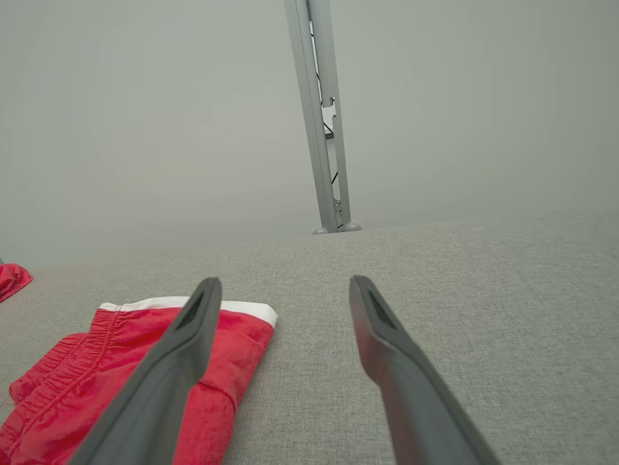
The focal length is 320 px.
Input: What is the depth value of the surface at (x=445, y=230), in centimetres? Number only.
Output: 39.1
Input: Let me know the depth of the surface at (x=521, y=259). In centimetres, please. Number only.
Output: 30.7
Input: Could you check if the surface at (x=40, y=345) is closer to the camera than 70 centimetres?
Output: Yes.
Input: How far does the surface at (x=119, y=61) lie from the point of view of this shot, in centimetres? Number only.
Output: 61.6
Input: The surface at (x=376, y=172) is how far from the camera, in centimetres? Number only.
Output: 68.4
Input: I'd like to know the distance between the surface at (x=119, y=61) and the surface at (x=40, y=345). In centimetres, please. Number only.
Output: 56.8
